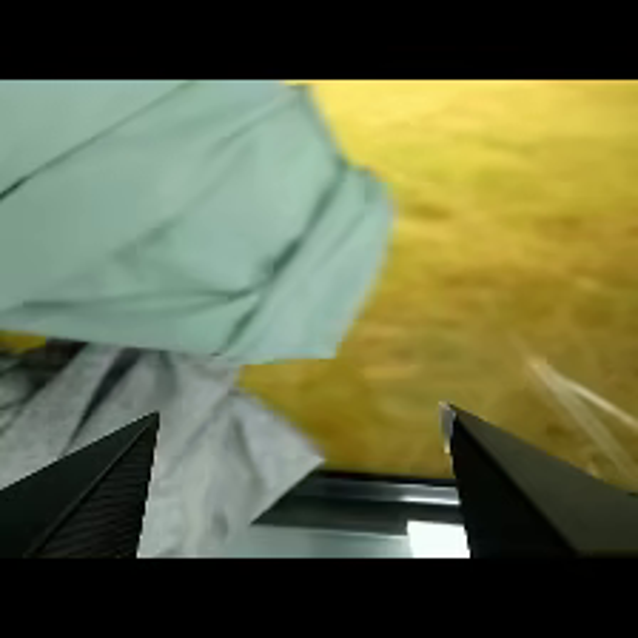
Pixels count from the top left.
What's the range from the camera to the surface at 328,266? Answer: 30.7 cm, roughly.
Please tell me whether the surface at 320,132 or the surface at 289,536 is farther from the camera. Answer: My answer is the surface at 289,536.
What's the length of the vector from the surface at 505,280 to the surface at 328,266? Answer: About 9.9 cm apart.
